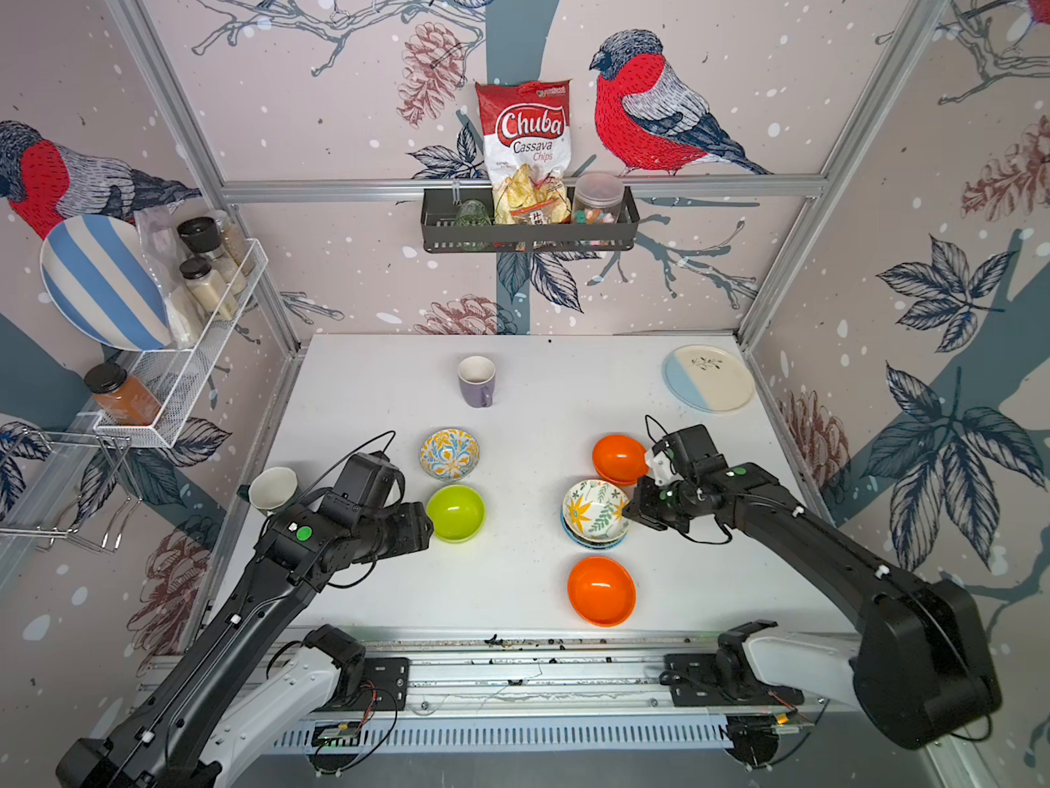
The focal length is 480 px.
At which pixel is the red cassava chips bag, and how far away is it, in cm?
(526, 127), 80.4 cm
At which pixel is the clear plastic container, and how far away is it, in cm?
(598, 195), 83.0 cm
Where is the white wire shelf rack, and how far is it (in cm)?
(169, 373), 75.7 cm
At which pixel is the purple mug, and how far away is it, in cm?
(476, 373), 110.1 cm
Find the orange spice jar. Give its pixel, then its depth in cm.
(118, 398), 62.2 cm
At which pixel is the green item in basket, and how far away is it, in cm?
(466, 217), 93.4 cm
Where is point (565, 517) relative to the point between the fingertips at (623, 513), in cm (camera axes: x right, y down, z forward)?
-10.6, 0.5, -1.1
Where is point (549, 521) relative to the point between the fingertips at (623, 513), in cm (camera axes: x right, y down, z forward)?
-12.3, 3.8, 7.5
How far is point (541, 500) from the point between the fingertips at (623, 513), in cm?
17.1
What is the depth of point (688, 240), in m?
1.10
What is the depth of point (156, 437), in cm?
63.9
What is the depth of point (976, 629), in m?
0.42
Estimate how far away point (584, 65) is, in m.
0.82
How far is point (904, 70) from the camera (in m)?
0.78
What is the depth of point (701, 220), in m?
1.06
